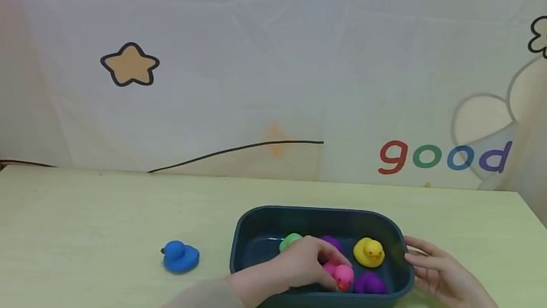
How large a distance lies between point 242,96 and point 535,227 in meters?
0.590

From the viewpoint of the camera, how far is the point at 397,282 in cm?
57.9

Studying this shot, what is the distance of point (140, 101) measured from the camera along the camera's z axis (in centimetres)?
70.3

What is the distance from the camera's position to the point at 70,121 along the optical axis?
0.722m

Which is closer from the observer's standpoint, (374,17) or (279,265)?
(279,265)

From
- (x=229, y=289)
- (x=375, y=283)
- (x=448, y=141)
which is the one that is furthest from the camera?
(x=448, y=141)

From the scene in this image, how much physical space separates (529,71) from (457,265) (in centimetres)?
40.2

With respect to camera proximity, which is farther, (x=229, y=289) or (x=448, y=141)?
(x=448, y=141)

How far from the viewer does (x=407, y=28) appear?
624 mm

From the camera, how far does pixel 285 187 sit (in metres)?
0.779

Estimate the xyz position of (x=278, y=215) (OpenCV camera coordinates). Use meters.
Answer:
(0.009, 0.110, 0.644)

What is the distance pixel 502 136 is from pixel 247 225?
1.677 ft

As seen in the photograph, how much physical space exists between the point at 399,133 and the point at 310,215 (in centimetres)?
25.0

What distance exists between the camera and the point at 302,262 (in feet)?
1.619

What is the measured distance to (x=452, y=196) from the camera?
0.770 m

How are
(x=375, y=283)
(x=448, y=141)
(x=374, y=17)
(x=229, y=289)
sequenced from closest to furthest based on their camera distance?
(x=229, y=289) → (x=375, y=283) → (x=374, y=17) → (x=448, y=141)

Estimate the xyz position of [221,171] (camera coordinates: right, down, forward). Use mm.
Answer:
(-103, 39, 791)

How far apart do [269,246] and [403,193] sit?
30.4cm

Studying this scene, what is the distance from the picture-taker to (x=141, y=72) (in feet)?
2.152

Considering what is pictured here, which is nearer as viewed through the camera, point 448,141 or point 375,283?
point 375,283

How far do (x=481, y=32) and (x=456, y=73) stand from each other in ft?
0.276

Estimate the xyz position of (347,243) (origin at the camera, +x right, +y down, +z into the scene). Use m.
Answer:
(0.122, 0.163, 0.647)

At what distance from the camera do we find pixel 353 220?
0.626 meters
